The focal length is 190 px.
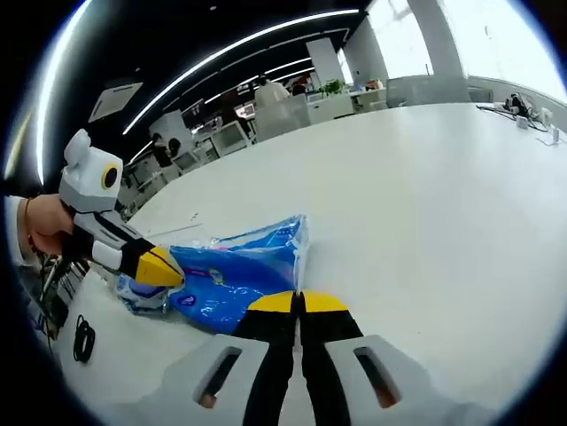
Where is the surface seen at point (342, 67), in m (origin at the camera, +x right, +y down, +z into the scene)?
(1.470, -4.193, 4.397)

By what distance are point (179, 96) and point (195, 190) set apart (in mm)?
5772

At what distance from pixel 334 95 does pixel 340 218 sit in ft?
10.992

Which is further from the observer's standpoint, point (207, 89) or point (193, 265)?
point (207, 89)

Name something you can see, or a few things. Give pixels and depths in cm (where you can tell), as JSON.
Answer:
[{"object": "coiled black cord", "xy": [82, 340]}, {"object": "tissue pack", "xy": [235, 275], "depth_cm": 14.6}]

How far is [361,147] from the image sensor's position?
0.353m

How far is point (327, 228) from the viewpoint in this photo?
0.634ft

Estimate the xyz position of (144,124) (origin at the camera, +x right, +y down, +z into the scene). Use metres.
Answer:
(-4.472, -2.459, 3.887)

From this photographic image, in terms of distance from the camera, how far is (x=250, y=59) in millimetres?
3990

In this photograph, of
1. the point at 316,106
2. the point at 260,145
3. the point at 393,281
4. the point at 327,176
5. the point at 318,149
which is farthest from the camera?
the point at 316,106

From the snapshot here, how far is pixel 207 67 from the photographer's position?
346.0 cm

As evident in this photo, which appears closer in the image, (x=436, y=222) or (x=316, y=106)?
(x=436, y=222)

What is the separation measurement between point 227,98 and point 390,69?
3.303m

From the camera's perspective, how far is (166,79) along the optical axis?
102.87 inches

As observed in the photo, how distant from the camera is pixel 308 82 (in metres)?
4.604

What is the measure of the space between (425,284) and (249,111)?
3464 millimetres

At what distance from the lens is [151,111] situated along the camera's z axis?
147.14 inches

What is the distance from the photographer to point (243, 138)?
2308mm
